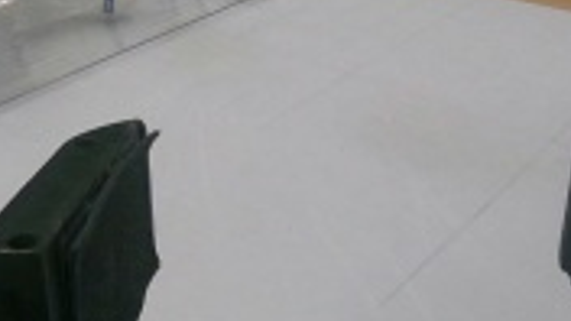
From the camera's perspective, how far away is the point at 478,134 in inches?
13.06

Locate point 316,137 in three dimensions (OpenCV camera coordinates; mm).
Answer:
(15, -11, 341)

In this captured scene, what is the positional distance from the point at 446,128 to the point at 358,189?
6.4cm

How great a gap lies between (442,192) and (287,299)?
3.42 inches

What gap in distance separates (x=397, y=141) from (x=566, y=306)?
119 mm

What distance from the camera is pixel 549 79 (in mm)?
370

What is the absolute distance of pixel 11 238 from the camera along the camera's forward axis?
0.072 meters

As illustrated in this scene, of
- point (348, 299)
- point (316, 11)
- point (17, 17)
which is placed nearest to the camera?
point (348, 299)

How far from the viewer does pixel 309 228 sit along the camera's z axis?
28.4 cm

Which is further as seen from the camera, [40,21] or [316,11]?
[316,11]

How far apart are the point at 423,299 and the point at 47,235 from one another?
19.3cm

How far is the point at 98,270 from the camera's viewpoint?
0.265ft

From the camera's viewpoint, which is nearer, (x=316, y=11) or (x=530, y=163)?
(x=530, y=163)

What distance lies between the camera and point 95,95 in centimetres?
39.4

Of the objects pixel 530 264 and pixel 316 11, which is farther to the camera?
pixel 316 11

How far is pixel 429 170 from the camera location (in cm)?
31.0

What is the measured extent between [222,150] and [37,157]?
9.1cm

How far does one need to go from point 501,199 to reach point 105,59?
255 mm

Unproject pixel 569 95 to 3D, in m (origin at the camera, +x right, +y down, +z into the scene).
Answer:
(0.145, -0.033, 0.355)

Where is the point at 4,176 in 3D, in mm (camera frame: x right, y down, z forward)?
(-131, 8, 333)

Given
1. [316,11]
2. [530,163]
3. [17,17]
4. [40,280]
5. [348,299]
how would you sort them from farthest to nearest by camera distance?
[316,11]
[17,17]
[530,163]
[348,299]
[40,280]

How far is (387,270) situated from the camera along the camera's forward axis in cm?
26.0

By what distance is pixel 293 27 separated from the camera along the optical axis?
0.453 meters
